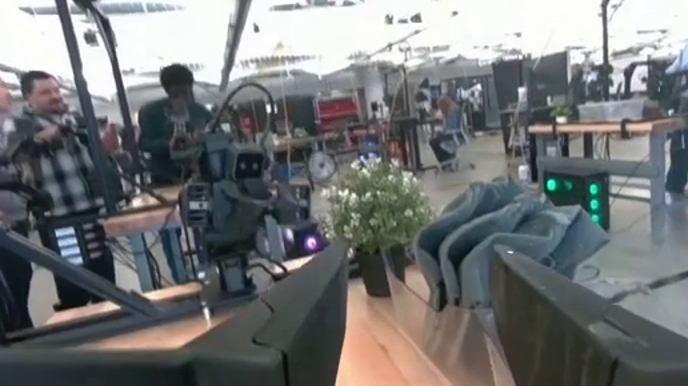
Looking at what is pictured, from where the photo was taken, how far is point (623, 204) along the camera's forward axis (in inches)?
127.14

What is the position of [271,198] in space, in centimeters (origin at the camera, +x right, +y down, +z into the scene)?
(-10.2, 0.9, 63.2)

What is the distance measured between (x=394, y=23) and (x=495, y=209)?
4337mm

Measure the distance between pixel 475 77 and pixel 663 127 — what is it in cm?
198.3

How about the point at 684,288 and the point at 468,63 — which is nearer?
the point at 684,288

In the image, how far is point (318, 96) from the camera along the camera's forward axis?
459.4 cm

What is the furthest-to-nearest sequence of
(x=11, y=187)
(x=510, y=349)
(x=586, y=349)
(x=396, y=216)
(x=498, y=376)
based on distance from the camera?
(x=11, y=187) > (x=396, y=216) > (x=498, y=376) > (x=510, y=349) > (x=586, y=349)

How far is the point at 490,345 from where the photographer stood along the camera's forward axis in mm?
353

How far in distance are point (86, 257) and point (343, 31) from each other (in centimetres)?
331.1

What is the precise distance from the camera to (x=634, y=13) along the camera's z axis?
3066 mm

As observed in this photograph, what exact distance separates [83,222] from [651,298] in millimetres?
2832

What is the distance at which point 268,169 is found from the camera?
65.3 cm

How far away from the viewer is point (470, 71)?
171.49 inches

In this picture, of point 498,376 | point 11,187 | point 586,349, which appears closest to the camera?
point 586,349

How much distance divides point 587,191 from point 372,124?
2.283m

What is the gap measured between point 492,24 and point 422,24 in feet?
2.268

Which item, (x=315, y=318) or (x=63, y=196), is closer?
(x=315, y=318)

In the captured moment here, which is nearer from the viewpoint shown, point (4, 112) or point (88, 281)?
point (88, 281)

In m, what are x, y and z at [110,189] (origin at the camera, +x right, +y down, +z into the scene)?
(-1.135, -0.015, 2.195)

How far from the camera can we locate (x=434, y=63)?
4428 mm

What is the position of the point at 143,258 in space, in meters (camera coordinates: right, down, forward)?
(-0.872, 0.289, 1.952)

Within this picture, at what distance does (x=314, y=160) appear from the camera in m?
4.672

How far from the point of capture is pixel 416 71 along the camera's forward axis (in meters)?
4.483
